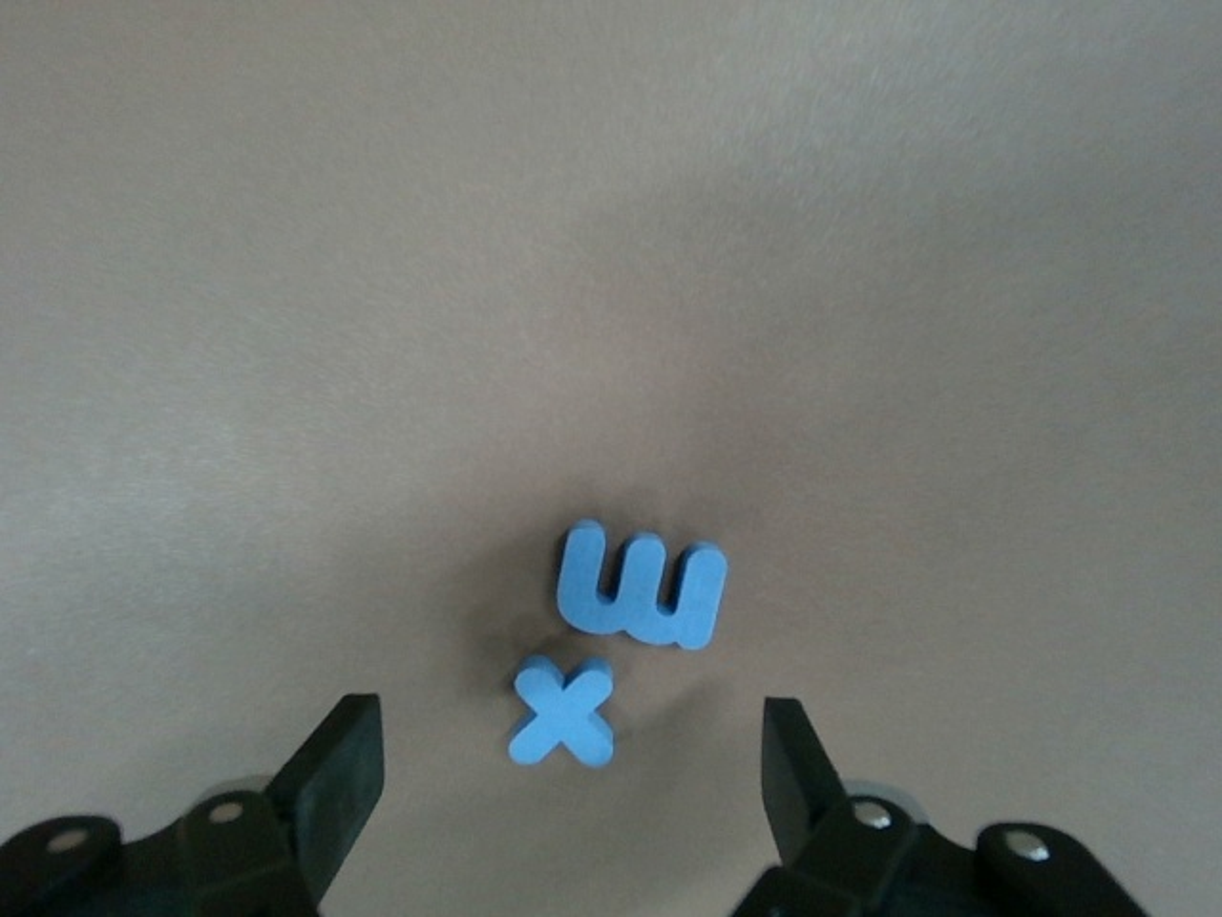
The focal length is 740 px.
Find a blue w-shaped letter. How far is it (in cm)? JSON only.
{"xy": [684, 621], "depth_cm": 16.6}
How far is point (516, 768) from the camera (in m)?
0.18
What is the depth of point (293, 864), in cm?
9.0
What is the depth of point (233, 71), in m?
0.15
